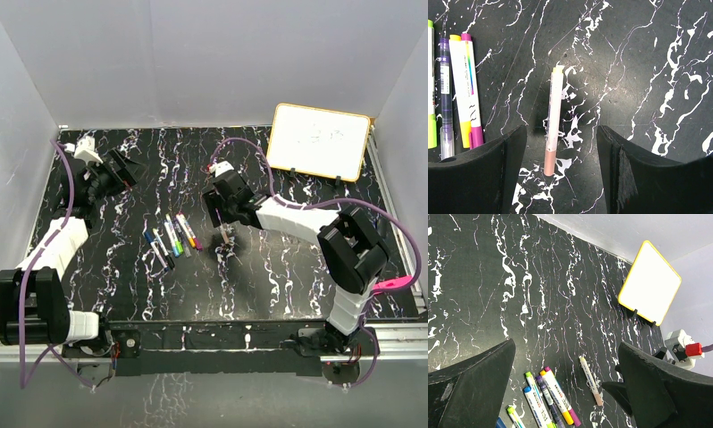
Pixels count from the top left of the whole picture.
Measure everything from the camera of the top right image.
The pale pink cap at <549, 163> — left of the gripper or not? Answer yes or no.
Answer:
Yes.
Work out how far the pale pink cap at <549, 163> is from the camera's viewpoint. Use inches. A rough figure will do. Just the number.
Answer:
8
